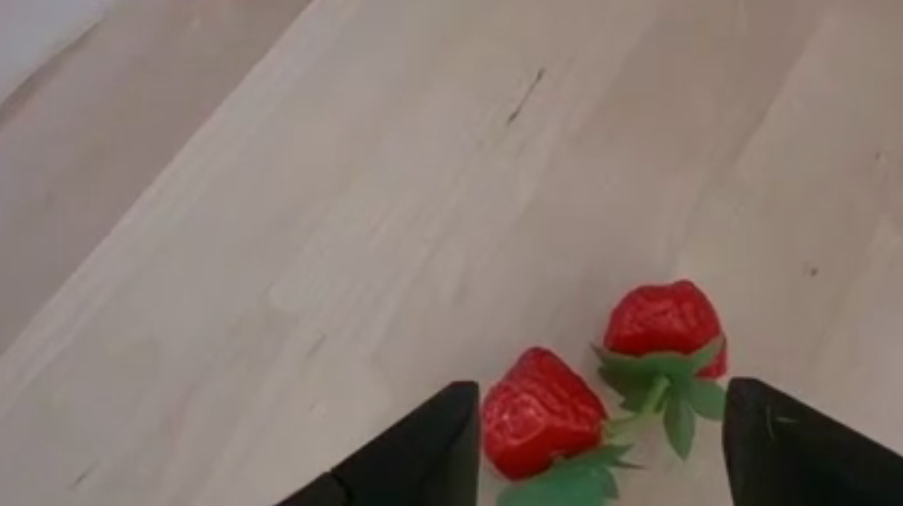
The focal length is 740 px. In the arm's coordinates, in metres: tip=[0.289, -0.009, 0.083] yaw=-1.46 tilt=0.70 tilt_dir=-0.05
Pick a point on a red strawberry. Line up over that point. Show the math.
Red strawberry: pixel (543, 414)
Going straight down, the gripper lands at: (522, 465)
Error right in the image ≈ 0.004 m
Error up in the image ≈ 0.012 m
Image right, in the arm's axes = (cos(yaw), sin(yaw)) = (cos(-1.46), sin(-1.46)) = (0.111, -0.994)
Image up, in the arm's axes = (-sin(yaw), cos(yaw)) = (0.994, 0.111)
Move = error right · image right + error up · image up = 0.004 · (0.111, -0.994) + 0.012 · (0.994, 0.111) = (0.012, -0.003) m
New position = tip + move = (0.289, -0.009) + (0.012, -0.003) = (0.301, -0.012) m
Distance to move = √(0.012² + (-0.003)²) = 0.012 m
Lined up already (within 0.02 m)? 0.012 < 0.02, so yes
